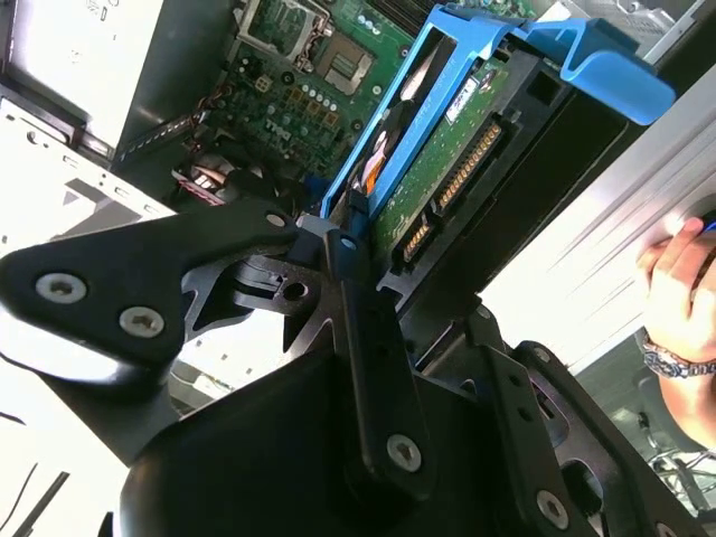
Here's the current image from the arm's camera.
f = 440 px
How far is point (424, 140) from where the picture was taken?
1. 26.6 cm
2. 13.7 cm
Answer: 2.
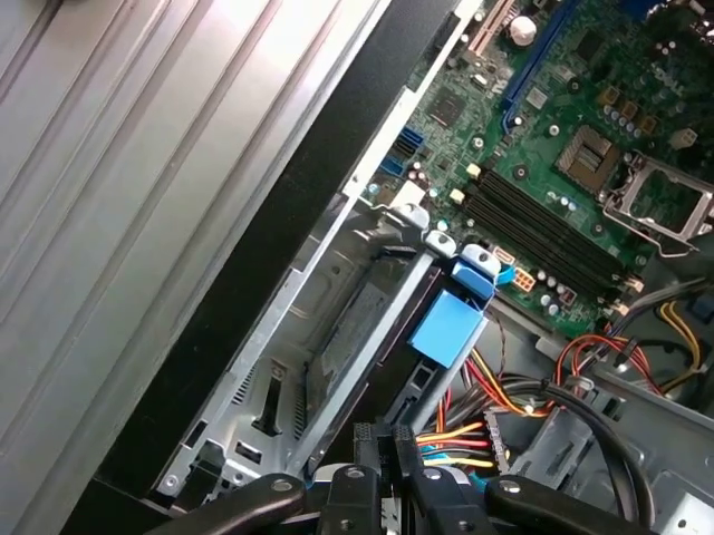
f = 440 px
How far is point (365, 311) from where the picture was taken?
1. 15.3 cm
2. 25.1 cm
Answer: 2.
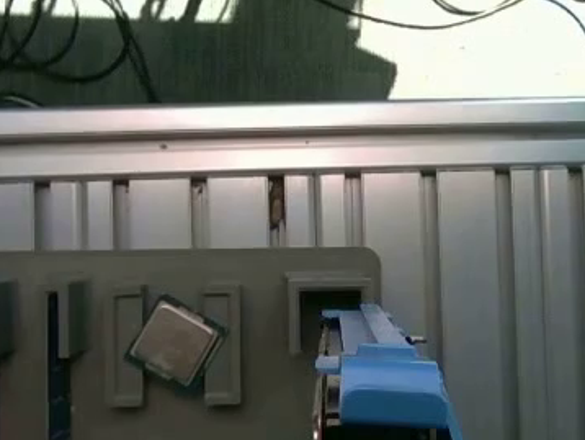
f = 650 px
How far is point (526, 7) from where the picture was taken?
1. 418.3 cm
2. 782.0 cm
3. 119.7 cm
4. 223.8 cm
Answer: 3.
